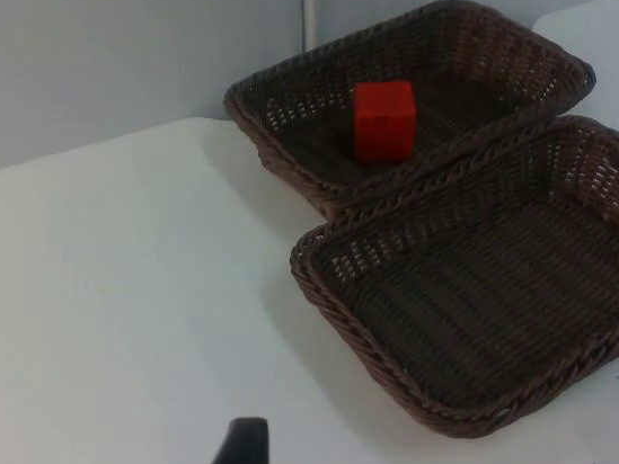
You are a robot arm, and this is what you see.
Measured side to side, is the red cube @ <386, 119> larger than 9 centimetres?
no
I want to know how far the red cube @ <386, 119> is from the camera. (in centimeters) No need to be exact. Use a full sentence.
Seen from the camera, the red cube @ <386, 119> lies at a depth of 59 centimetres.
